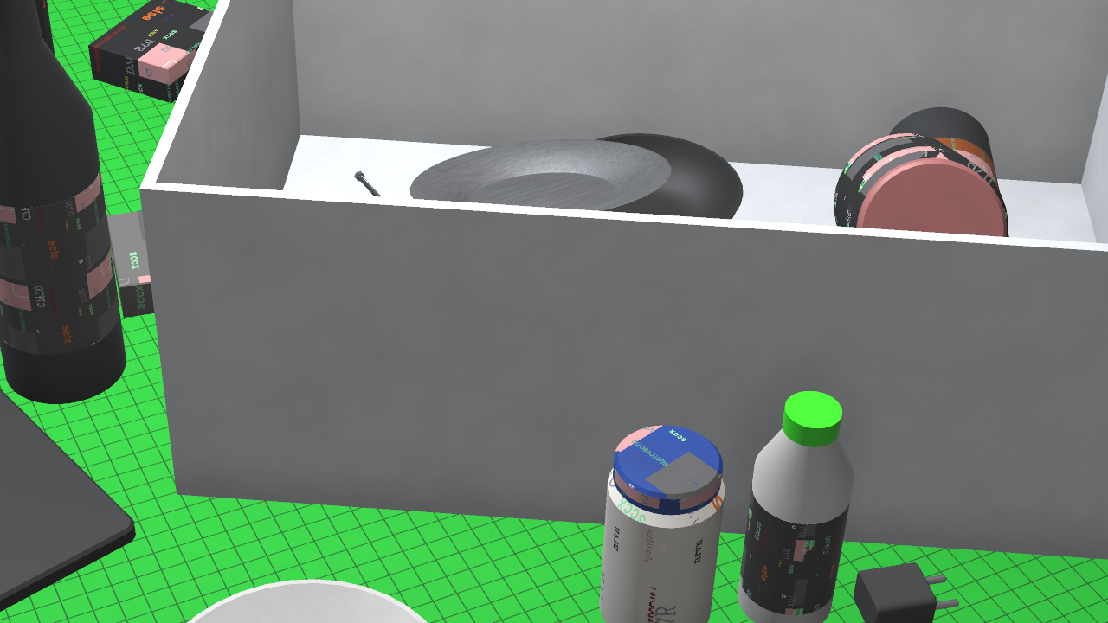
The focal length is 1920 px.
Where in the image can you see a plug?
(898, 594)

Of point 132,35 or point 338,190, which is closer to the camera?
point 338,190

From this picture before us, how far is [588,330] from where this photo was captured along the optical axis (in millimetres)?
1044

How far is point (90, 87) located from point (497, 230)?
1.991 ft

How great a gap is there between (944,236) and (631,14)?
436 millimetres

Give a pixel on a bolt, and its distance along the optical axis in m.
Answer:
(366, 183), 1.392 m

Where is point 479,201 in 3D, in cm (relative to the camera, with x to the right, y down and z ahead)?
(-4.9, -7.3, 126.3)

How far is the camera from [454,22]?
138.0 cm

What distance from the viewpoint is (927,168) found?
1.07 m

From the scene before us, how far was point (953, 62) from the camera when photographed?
1.37 m

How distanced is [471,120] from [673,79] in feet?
0.51

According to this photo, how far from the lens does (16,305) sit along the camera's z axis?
1.16m

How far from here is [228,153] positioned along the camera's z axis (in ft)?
3.90

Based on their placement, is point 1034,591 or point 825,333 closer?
point 825,333

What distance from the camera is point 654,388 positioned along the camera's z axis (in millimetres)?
1066

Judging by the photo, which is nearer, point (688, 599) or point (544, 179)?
point (688, 599)

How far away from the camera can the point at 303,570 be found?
3.593ft

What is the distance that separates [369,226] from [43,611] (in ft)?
0.94

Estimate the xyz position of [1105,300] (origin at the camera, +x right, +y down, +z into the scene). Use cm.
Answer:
(29.0, -0.6, 100.9)
